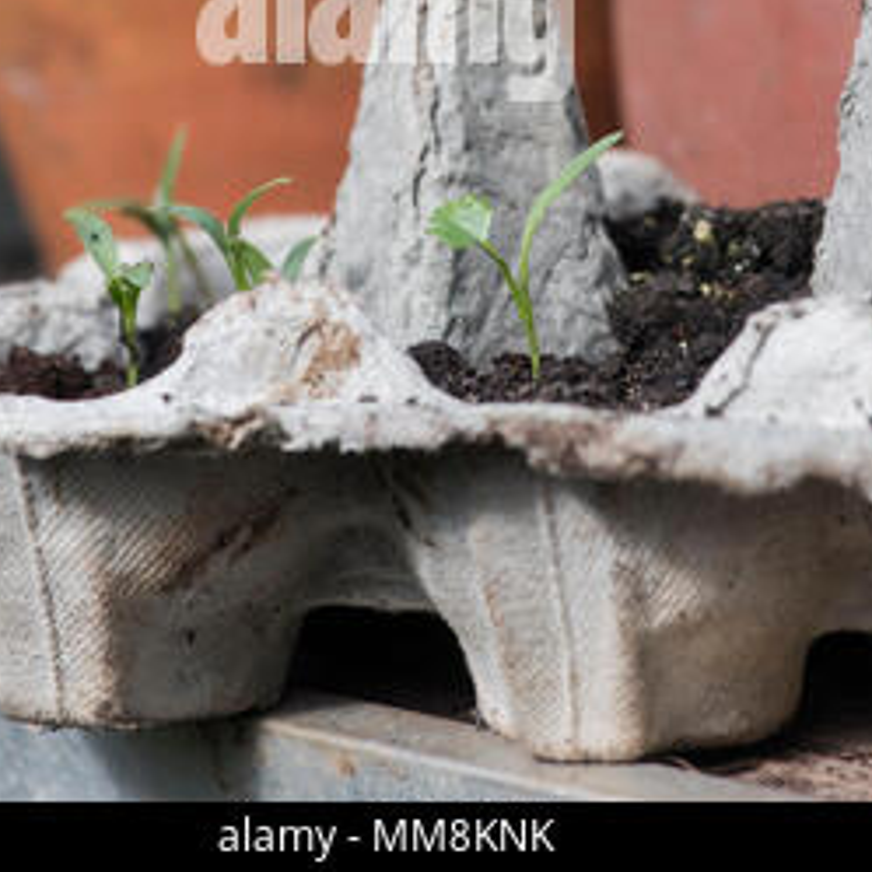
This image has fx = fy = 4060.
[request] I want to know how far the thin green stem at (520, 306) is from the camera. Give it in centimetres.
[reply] Approximately 48.7 centimetres
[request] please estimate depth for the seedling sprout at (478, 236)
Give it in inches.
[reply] Approximately 18.9 inches
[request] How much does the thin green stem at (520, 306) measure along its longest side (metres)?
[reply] Approximately 0.017 metres
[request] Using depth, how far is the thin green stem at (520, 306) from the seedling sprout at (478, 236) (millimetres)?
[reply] Approximately 12 millimetres
